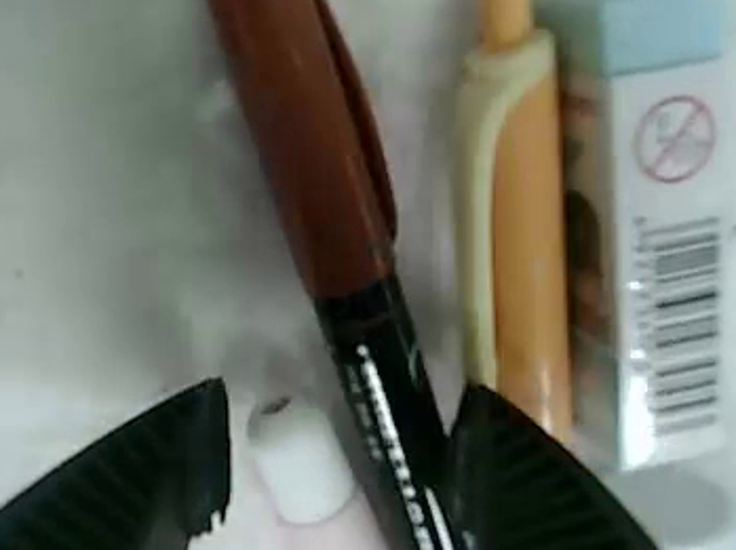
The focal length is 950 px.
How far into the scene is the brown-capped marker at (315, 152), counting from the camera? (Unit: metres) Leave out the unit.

0.119

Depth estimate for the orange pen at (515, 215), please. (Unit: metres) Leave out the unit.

0.128

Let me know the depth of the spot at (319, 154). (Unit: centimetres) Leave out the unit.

11.9

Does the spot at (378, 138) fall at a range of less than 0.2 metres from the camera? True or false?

True

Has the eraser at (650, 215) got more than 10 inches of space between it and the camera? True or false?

False

